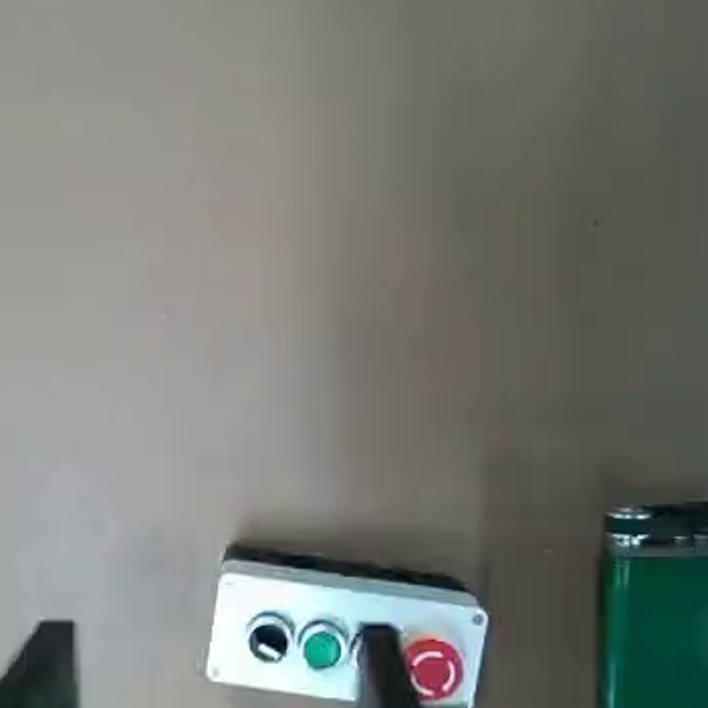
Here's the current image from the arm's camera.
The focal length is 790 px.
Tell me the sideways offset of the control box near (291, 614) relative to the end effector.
Approximately 2.1 cm to the right.
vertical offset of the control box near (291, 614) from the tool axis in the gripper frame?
It's 12.2 cm down.
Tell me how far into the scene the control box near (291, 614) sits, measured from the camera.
48.5 cm or so.
